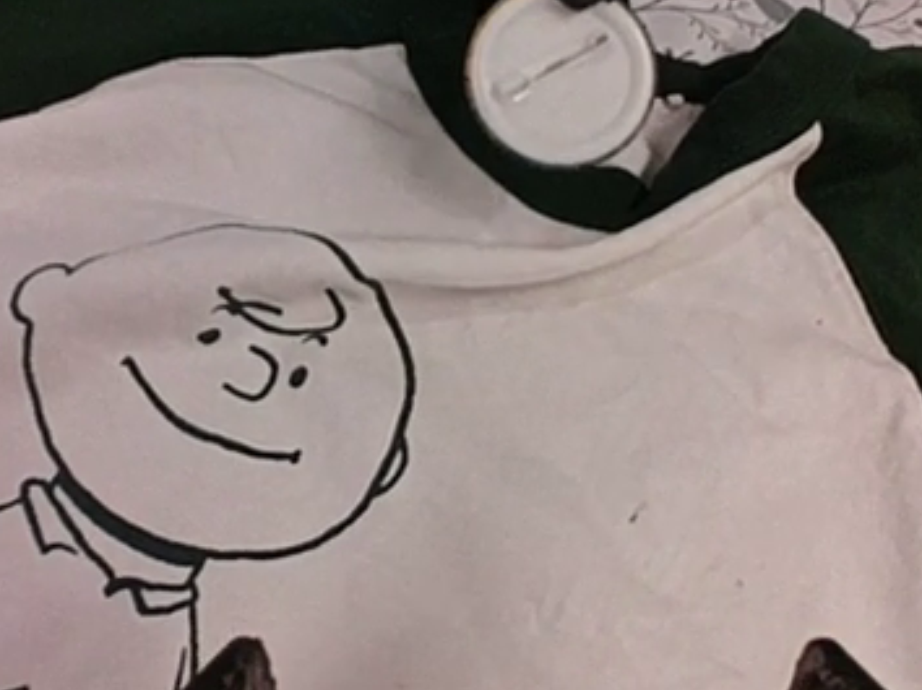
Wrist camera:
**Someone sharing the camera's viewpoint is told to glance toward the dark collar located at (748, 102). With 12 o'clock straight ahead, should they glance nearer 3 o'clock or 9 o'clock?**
3 o'clock

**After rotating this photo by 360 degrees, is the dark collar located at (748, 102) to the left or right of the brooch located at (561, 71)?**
Right

